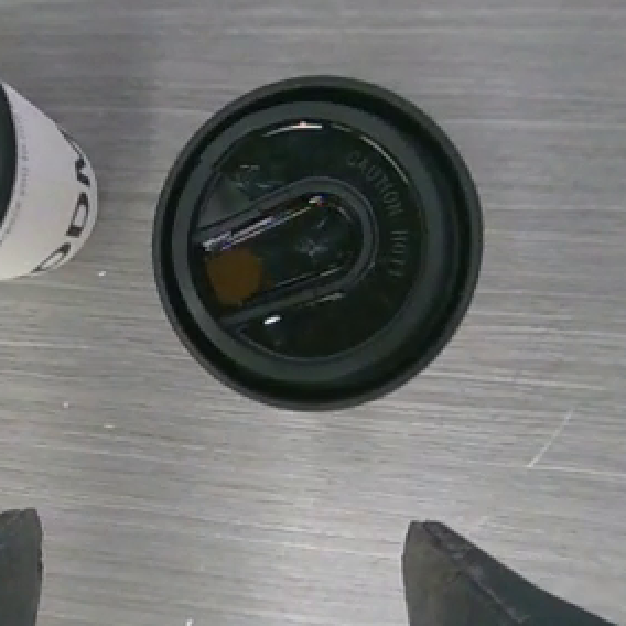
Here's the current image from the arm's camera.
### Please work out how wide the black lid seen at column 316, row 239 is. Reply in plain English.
The real width of the black lid seen at column 316, row 239 is roughly 86 mm.

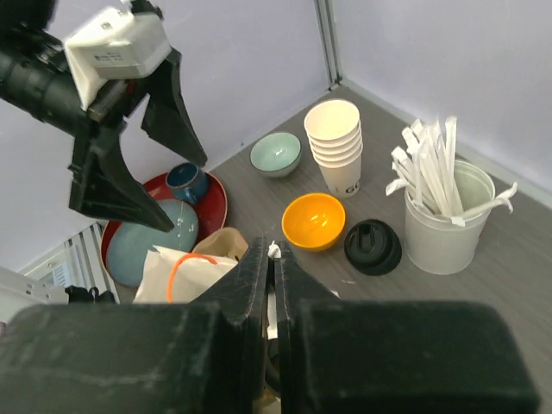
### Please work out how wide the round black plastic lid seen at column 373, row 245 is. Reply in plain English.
The real width of the round black plastic lid seen at column 373, row 245 is roughly 84 mm.

